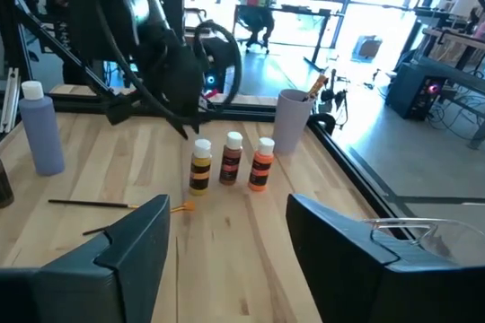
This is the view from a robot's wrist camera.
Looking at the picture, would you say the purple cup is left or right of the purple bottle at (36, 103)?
Right
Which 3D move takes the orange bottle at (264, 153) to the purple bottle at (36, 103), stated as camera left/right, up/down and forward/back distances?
36.8 cm left / 7.8 cm up / 4.8 cm back
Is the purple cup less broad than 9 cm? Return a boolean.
True
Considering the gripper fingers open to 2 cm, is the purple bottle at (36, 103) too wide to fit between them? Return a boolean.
True
